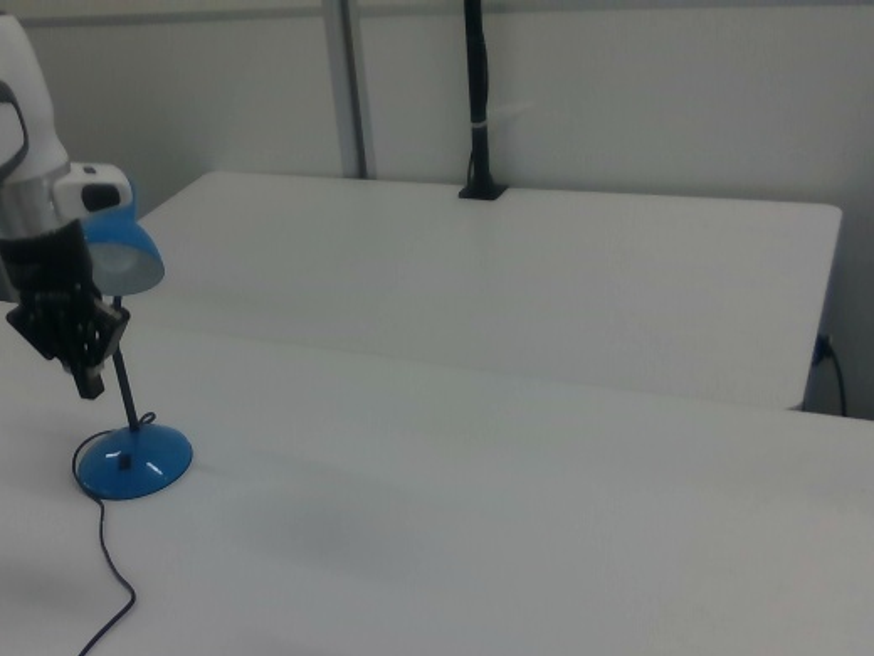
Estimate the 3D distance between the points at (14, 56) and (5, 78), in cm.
2.1
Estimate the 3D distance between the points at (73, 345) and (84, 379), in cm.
4.1
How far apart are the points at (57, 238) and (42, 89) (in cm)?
12.4
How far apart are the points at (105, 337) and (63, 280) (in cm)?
6.4
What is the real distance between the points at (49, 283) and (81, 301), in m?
0.035
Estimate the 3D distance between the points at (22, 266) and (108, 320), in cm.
8.6
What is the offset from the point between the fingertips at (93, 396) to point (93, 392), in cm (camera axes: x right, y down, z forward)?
0.3, -0.3, -1.3
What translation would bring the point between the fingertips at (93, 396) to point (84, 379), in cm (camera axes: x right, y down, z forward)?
-0.2, -1.6, -2.4
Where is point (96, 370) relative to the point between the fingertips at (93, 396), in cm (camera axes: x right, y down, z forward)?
0.8, -2.4, -1.9
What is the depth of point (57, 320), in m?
0.934
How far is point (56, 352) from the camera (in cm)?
97.7
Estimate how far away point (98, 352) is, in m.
0.945
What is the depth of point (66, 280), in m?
0.902
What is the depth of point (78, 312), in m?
0.929
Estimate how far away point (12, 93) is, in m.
0.813
